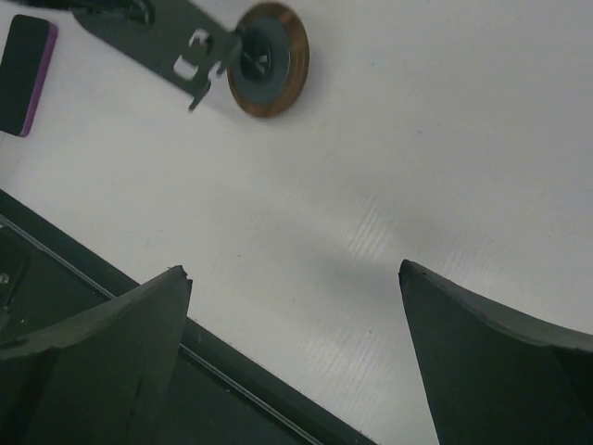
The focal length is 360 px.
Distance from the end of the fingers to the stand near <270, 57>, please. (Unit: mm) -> 222 mm
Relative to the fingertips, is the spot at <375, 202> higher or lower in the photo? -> higher
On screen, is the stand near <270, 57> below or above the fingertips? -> above
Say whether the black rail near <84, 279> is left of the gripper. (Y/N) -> Y
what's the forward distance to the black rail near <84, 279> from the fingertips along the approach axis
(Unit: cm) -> 13.5 cm
